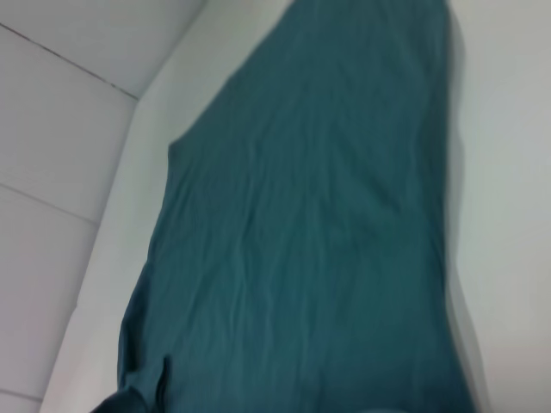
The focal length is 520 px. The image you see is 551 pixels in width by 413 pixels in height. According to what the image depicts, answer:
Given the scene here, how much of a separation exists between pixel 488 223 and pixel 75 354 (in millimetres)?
820

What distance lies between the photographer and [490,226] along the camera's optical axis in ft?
1.01

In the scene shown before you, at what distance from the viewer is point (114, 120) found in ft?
4.46

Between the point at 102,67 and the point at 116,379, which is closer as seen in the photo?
the point at 116,379

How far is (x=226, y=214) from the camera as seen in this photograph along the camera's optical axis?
1.970 ft

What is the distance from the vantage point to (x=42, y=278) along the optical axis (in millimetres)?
1082

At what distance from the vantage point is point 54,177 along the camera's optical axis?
1185 millimetres

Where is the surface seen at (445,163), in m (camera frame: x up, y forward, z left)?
(0.031, 0.353, -0.111)

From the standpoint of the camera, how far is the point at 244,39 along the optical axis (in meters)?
0.81

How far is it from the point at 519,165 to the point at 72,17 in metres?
1.17

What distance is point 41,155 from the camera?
1.19 metres

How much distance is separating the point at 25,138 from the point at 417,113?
3.398 feet

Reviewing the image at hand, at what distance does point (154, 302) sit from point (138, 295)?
60mm

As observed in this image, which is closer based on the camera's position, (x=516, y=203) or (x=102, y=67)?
(x=516, y=203)

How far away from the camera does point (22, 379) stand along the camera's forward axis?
0.99 metres

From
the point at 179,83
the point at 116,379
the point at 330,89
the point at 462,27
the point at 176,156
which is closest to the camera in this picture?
the point at 462,27

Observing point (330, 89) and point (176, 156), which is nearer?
point (330, 89)

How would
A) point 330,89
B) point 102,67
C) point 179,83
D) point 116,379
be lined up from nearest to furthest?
point 330,89 < point 116,379 < point 179,83 < point 102,67

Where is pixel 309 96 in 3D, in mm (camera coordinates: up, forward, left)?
(117, 541, -30)

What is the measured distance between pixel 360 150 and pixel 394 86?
5.7 centimetres

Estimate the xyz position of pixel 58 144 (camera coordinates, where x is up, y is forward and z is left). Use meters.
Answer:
(0.152, 1.224, 0.517)

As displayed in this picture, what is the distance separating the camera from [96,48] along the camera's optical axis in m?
1.28

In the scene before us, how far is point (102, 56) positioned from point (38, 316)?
0.64 metres
